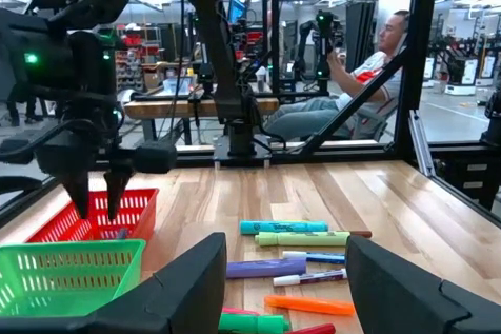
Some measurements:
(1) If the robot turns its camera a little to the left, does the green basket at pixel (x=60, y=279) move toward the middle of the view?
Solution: Yes.
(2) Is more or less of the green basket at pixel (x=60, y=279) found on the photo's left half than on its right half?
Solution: More.
